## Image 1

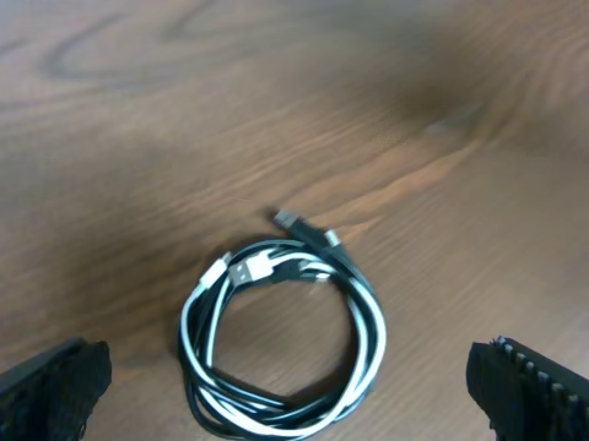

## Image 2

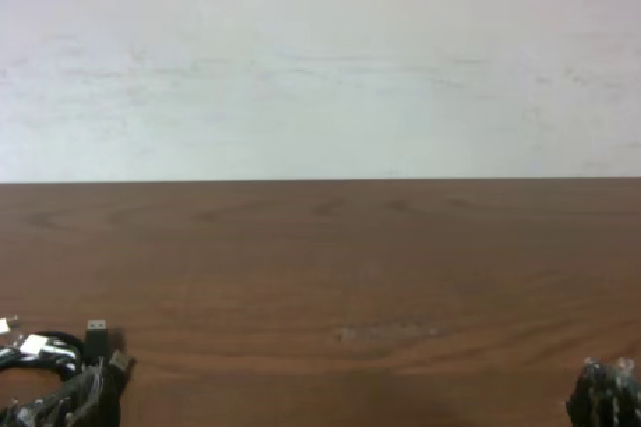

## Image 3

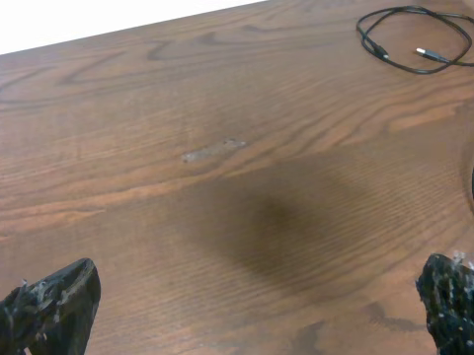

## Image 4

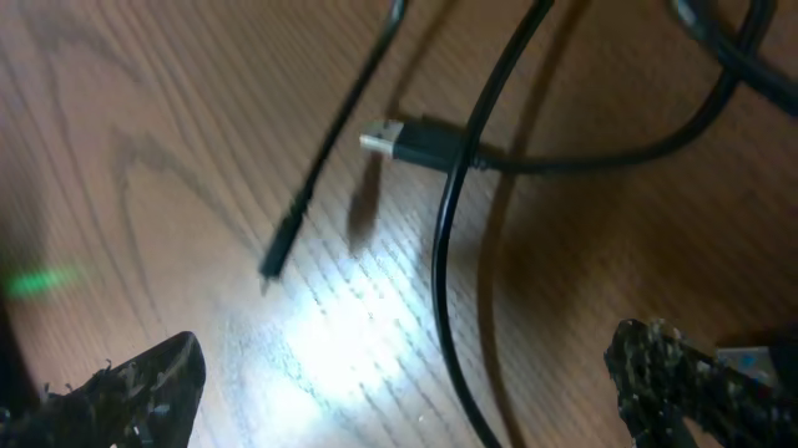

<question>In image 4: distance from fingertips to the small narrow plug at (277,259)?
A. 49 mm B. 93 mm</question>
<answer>B</answer>
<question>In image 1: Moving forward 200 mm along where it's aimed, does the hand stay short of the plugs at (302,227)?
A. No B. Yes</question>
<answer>A</answer>
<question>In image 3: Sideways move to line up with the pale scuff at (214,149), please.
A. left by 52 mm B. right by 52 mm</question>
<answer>A</answer>
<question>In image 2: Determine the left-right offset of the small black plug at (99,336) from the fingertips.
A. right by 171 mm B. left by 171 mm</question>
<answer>B</answer>
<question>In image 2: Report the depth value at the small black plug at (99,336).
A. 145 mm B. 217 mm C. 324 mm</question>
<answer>C</answer>
